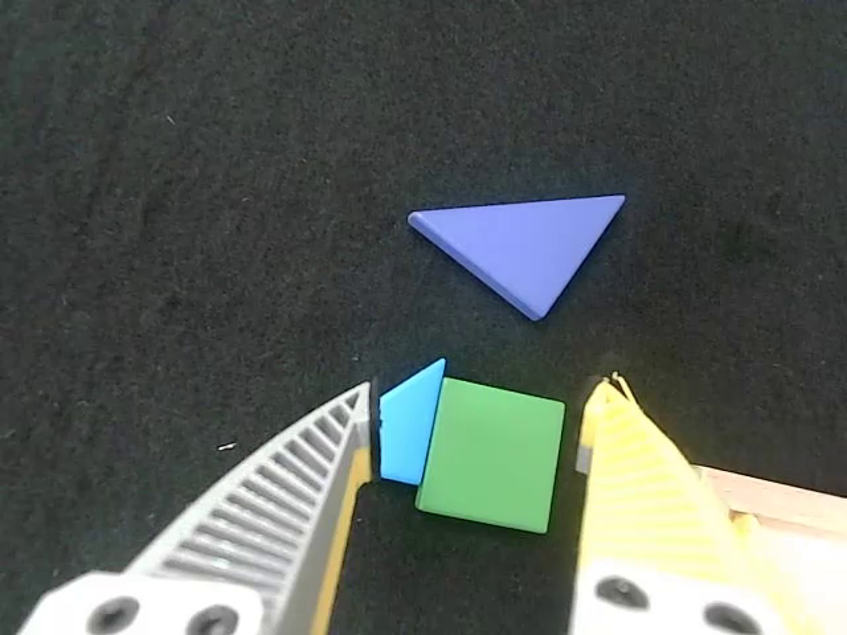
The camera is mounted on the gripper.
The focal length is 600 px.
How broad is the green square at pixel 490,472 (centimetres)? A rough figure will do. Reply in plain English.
3 cm or so.
